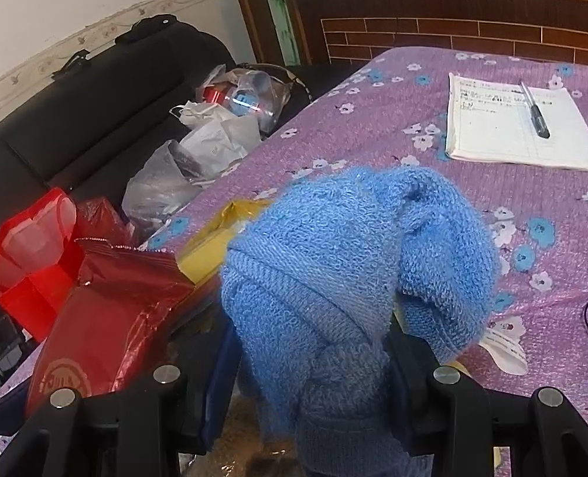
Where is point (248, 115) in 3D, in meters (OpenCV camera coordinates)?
(-0.137, -0.367, 1.023)

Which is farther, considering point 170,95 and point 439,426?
point 170,95

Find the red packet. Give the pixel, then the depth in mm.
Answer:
[115, 322], 138 mm

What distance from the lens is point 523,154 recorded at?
296mm

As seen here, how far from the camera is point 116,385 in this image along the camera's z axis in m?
0.119

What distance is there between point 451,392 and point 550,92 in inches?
18.52

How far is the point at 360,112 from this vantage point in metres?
0.413

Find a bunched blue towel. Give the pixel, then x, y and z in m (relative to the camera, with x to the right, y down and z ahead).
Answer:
[355, 264], at (0.015, 0.007, 0.090)

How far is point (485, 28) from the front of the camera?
815 millimetres

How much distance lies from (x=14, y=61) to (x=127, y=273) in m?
1.266

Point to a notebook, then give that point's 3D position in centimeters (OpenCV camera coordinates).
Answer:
(519, 129), at (24.7, -11.5, 32.4)

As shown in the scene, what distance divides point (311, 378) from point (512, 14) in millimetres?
1118

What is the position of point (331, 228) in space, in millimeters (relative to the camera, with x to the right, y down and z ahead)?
(10, -3, 94)

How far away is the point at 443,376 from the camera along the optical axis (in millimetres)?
76

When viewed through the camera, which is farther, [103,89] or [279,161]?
[103,89]

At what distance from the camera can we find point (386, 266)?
93 mm

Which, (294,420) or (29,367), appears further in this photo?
(29,367)

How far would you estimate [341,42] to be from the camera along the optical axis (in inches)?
46.21

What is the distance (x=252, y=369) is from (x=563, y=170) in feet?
1.091

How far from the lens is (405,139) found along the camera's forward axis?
0.357 metres
